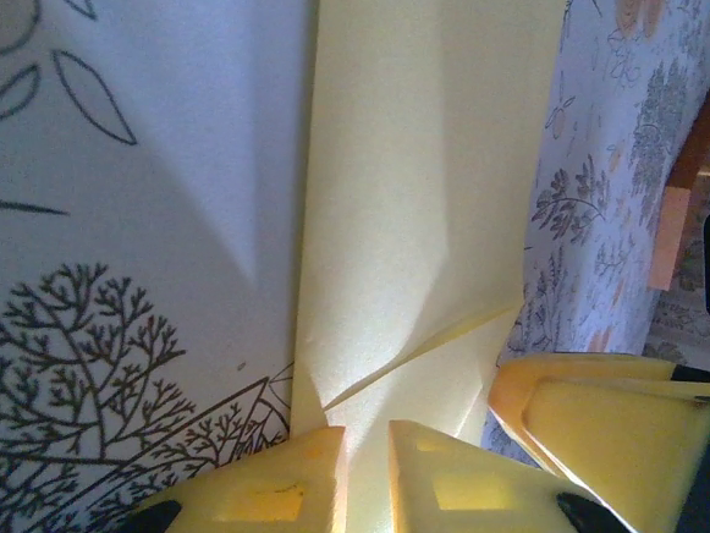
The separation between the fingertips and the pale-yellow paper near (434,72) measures 7 cm.
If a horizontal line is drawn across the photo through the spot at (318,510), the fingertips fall above it.
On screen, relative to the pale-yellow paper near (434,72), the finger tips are lower.
